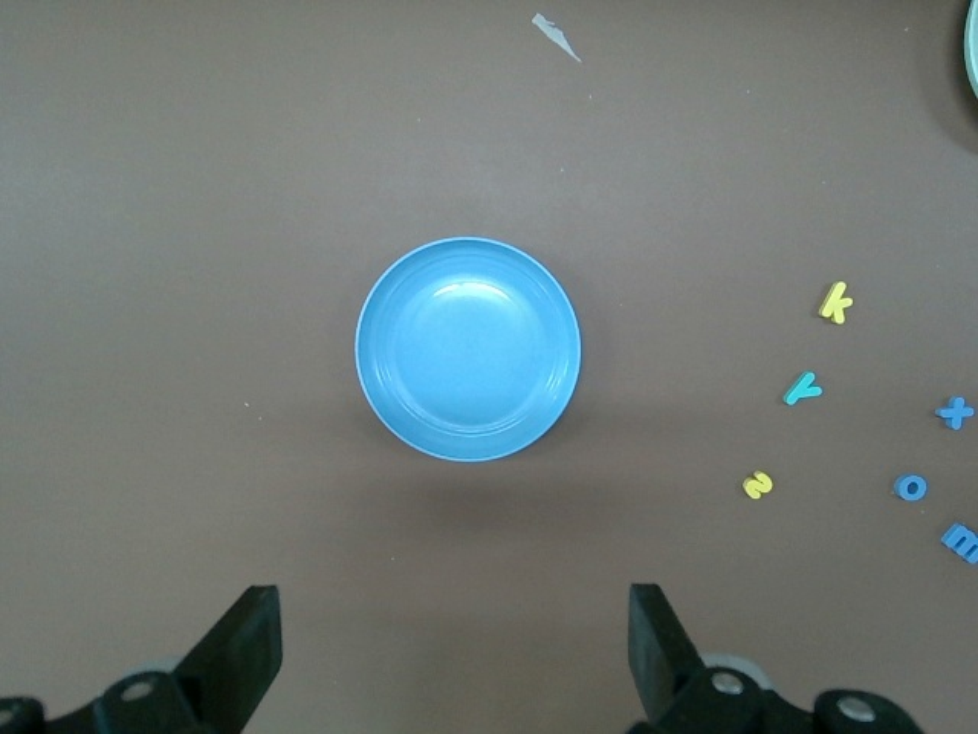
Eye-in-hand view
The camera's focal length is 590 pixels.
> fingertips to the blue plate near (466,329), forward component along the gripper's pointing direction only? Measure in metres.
Projected onto the approach axis, the distance from the fingertips to the blue plate near (466,329) comes to 0.38 metres.
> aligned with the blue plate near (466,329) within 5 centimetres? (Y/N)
N
